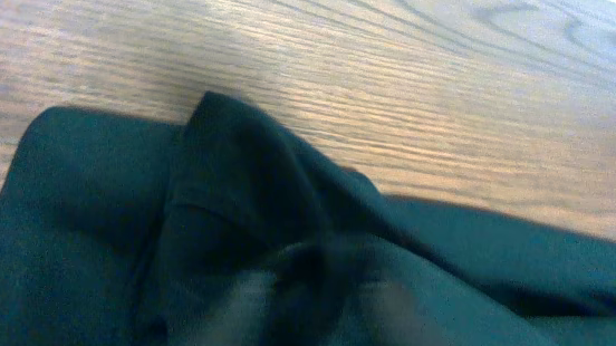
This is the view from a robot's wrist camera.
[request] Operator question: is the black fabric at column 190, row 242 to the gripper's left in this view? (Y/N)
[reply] Y
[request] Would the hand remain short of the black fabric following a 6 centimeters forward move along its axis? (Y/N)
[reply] Y
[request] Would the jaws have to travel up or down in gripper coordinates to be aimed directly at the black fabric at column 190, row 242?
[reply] down
